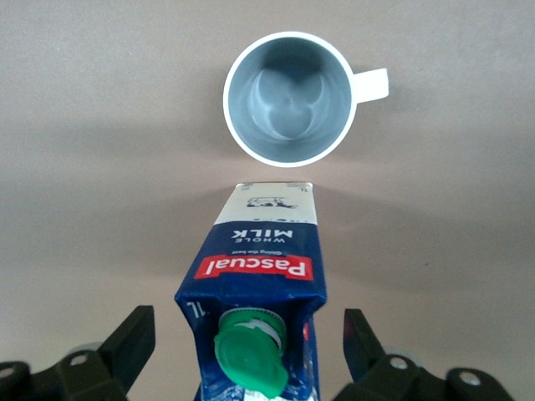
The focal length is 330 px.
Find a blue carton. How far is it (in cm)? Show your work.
Location: (253, 281)
Opposite edges: (178, 291), (325, 291)
Size in the image = 325 − 178 = 147 px
True size ≈ 6.2 cm
Depth = focal length × true size / size in the image = 330 × 6.2 / 147 = 13.9 cm
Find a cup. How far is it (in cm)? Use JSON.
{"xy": [292, 92], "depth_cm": 28.5}
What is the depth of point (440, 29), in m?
0.268
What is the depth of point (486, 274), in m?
0.334
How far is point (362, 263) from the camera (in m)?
0.339
